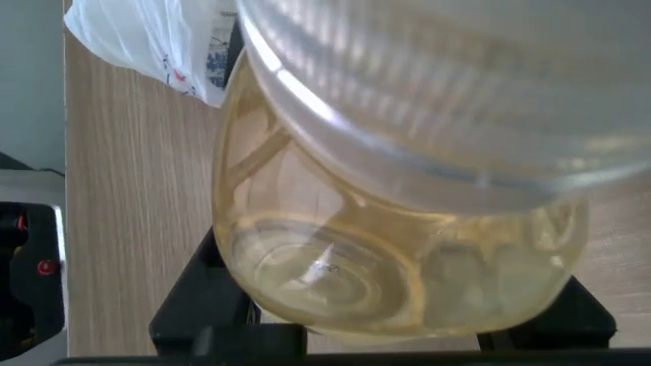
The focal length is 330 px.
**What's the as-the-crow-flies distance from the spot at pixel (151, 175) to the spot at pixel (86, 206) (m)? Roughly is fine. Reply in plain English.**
The distance is about 0.06 m.

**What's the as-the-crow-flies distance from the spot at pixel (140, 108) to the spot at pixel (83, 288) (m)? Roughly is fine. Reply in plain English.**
The distance is about 0.17 m.

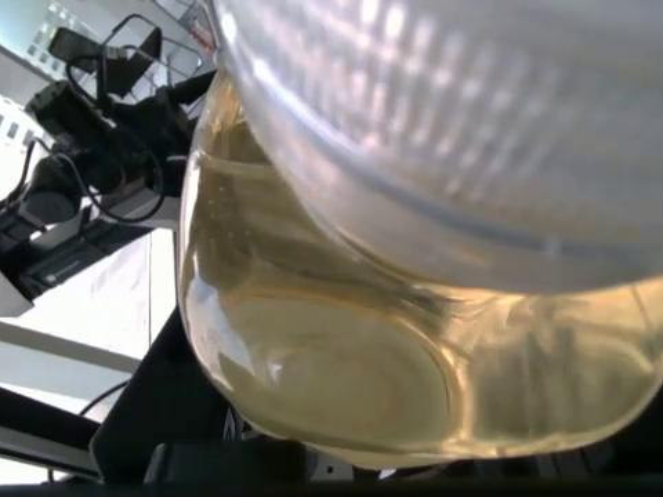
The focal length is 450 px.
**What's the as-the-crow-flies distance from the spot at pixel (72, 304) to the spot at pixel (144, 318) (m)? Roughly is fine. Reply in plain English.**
The distance is about 0.34 m.

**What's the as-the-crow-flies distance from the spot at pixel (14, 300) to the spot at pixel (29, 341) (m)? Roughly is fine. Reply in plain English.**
The distance is about 1.35 m.

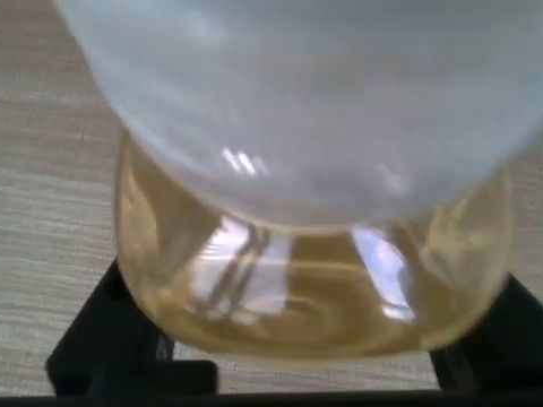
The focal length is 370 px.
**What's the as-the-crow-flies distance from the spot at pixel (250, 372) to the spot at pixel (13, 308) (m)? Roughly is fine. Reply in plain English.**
The distance is about 0.12 m.

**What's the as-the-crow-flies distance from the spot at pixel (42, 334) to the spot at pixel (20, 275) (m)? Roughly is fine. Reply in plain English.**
The distance is about 0.03 m.

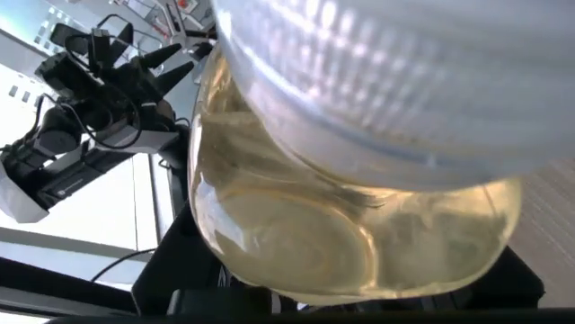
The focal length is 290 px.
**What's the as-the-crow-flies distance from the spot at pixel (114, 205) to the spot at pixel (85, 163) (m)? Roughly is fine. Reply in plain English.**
The distance is about 1.81 m.

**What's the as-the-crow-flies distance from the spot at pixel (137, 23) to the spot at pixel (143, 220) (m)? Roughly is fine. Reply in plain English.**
The distance is about 2.28 m.

